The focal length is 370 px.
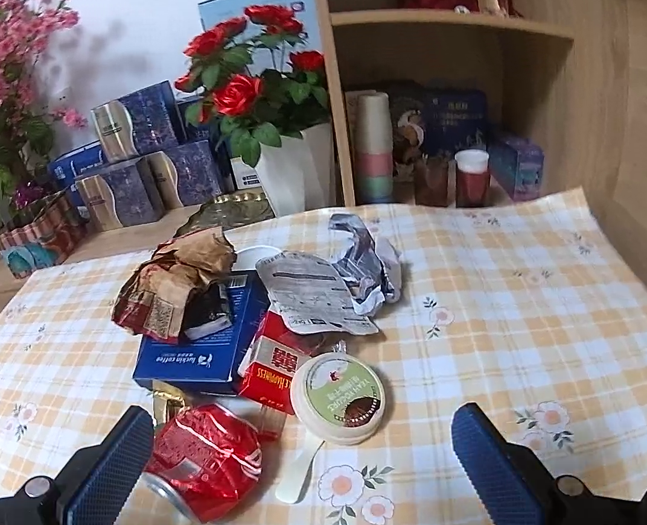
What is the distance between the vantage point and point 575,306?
408 millimetres

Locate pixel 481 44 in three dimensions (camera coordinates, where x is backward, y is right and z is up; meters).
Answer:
(-0.740, 0.387, 0.544)

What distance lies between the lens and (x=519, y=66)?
668 mm

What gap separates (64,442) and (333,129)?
2.100 ft

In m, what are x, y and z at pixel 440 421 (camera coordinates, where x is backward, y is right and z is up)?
(-0.311, 0.111, -0.145)

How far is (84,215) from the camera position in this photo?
91.8 centimetres

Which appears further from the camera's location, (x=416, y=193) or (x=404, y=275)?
(x=416, y=193)

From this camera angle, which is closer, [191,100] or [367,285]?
[367,285]

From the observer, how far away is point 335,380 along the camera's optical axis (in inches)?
12.59

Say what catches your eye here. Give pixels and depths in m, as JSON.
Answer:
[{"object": "round green-lidded tub", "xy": [339, 398], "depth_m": 0.308}, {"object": "crushed red can", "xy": [207, 459], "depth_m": 0.273}, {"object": "checked table", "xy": [514, 342], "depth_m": 0.378}, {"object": "white spoon", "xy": [300, 474], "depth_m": 0.284}, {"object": "red pack", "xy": [270, 369], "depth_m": 0.323}, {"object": "blue box", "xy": [198, 356], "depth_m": 0.349}]

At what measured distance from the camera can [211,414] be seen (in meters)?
0.289

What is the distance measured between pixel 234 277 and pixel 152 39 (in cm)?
81.0

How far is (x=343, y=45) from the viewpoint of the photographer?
779mm

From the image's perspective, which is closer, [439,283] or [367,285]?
[367,285]

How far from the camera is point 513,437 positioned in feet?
0.924

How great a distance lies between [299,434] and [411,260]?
303 mm

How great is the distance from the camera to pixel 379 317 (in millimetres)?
441

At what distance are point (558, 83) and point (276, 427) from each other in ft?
2.379
